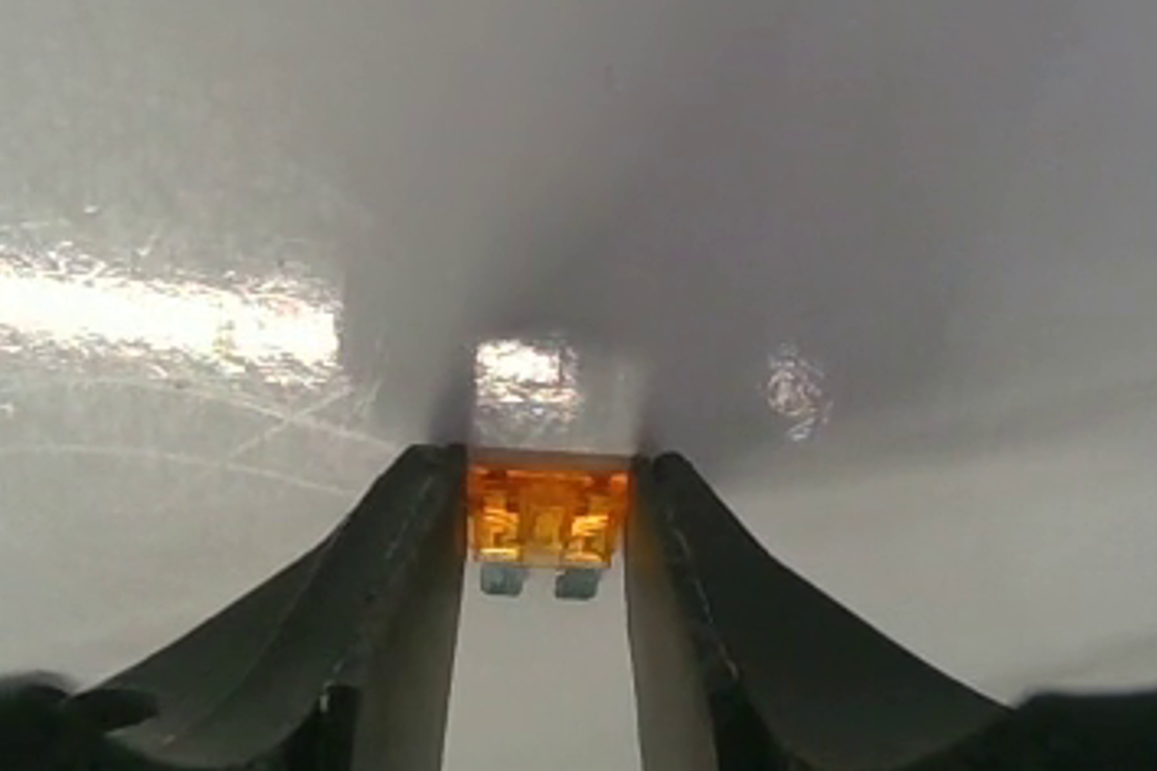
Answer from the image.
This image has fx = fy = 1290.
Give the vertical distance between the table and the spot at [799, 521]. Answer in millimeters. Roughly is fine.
0mm
